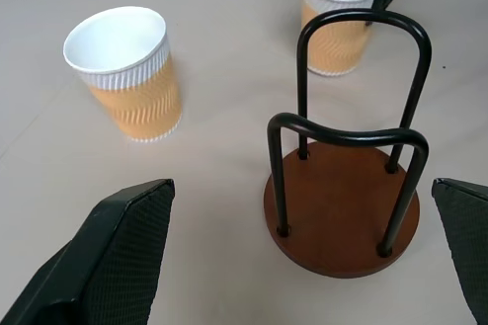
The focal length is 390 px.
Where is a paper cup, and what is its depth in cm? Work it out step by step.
Position in the image: (118, 49)
Endpoints: (95, 15), (178, 120)
Span in the image = √((178 - 95)² + (120 - 15)²) = 134 px
Real span ≈ 10.0 cm
Distance = focal length · real span / span in the image = 390 · 10.0 / 134 = 29.1 cm
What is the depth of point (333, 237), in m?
0.251
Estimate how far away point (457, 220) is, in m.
0.091
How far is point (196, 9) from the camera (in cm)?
41.6
